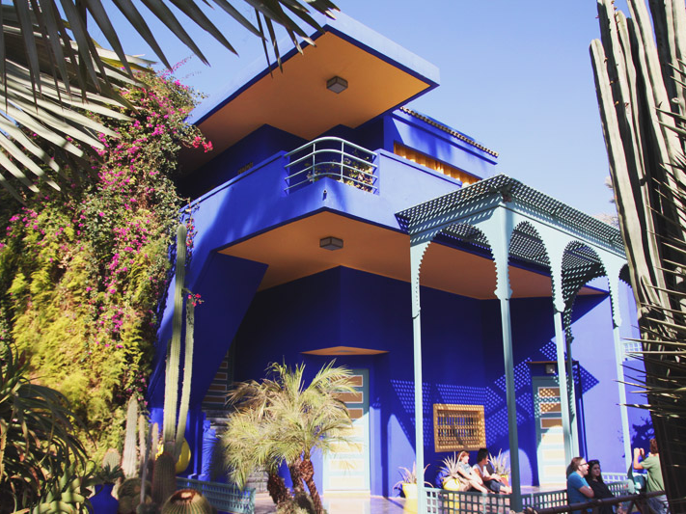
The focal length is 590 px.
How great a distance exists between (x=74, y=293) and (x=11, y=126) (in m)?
7.59

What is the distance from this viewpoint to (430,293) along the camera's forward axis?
13118 millimetres

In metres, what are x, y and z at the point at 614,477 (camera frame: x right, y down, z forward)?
(5.37, 4.38, 11.64)

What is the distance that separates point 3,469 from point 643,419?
12.4 meters

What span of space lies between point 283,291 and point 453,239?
4.08m

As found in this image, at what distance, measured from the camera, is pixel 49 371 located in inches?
384

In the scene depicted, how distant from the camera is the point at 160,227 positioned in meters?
11.2

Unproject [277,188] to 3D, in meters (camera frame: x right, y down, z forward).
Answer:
(-1.07, -1.12, 9.57)

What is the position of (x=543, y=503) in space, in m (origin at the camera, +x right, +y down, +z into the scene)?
(2.73, 3.36, 7.98)

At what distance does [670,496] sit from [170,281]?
9.82 m

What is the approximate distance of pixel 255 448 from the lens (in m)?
7.10

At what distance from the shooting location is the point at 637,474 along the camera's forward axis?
11.4 metres

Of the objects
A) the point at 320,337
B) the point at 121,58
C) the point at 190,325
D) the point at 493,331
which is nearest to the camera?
the point at 121,58

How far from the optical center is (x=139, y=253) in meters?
10.9

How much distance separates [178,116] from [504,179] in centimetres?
698

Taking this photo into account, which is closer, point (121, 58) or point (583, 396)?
point (121, 58)

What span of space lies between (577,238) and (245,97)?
6754 mm

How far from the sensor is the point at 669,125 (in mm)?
2619

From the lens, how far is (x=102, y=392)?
1000 cm

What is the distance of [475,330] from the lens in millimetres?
13919

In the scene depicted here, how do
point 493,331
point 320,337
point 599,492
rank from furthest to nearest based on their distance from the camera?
point 493,331 > point 320,337 > point 599,492
